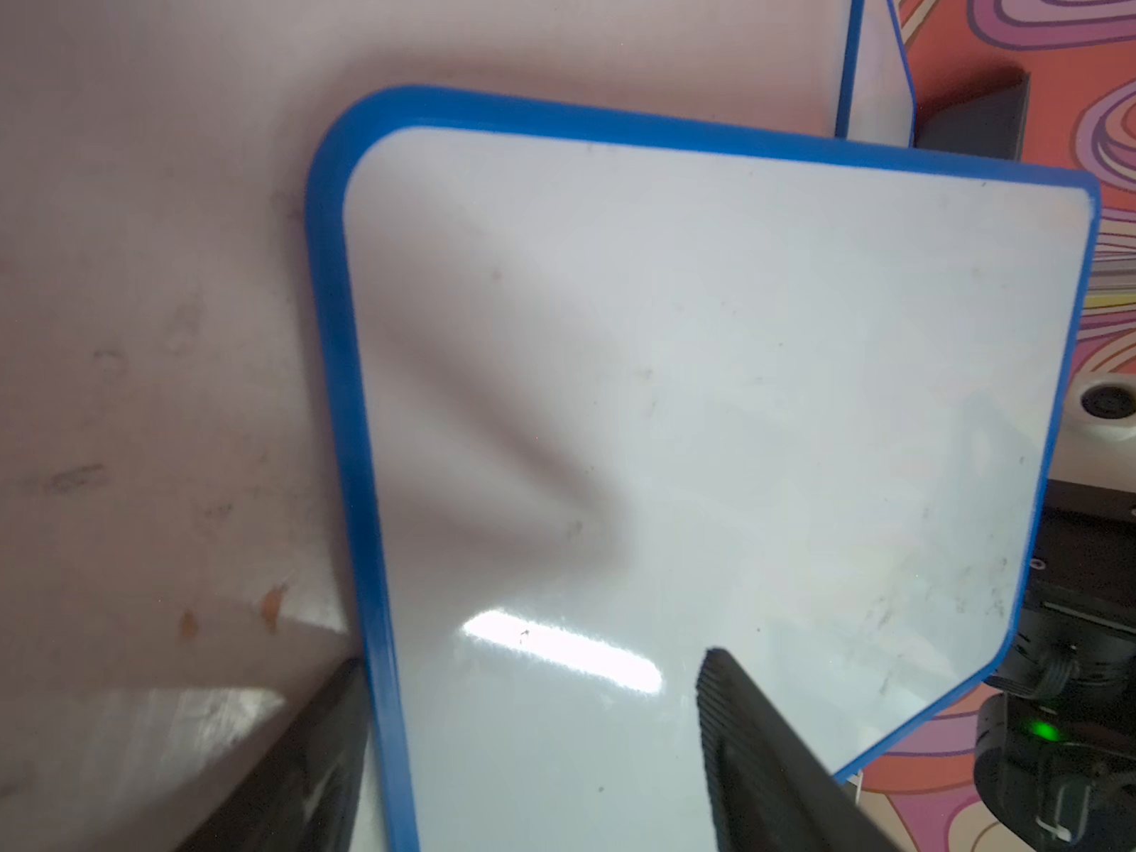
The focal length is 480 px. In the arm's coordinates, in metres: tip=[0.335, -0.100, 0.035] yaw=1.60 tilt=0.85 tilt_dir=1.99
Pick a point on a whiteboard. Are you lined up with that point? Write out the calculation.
Whiteboard: at (697, 356)
Where the gripper would land if it went straight down: (478, 659)
Offset right in the picture ≈ 0.045 m
Offset up in the picture ≈ 0.060 m
Picture right, in the arm's axes = (cos(yaw), sin(yaw)) = (cos(1.60), sin(1.60)) = (-0.029, 1.000)
Picture up, in the arm's axes = (-sin(yaw), cos(yaw)) = (-1.000, -0.029)
Move = offset right × picture right + offset up × picture up = 0.045 × (-0.029, 1.000) + 0.060 × (-1.000, -0.029) = (-0.061, 0.043) m
New position = tip + move = (0.335, -0.100) + (-0.061, 0.043) = (0.274, -0.057) m
Distance to move = √((-0.061)² + 0.043²) = 0.075 m
Lined up (within 0.02 m)? 0.075 ≥ 0.02, so no
